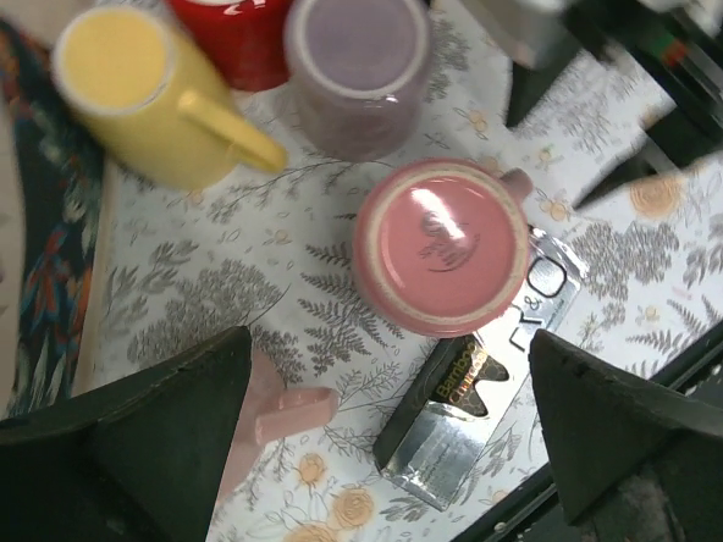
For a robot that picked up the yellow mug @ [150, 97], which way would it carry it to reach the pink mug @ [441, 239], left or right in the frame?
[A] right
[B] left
[A]
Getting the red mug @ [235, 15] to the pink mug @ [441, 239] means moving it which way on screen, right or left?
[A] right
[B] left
[A]
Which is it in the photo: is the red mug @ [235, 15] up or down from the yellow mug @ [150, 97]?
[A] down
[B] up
[B]
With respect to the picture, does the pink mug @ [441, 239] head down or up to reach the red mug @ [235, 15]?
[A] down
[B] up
[B]
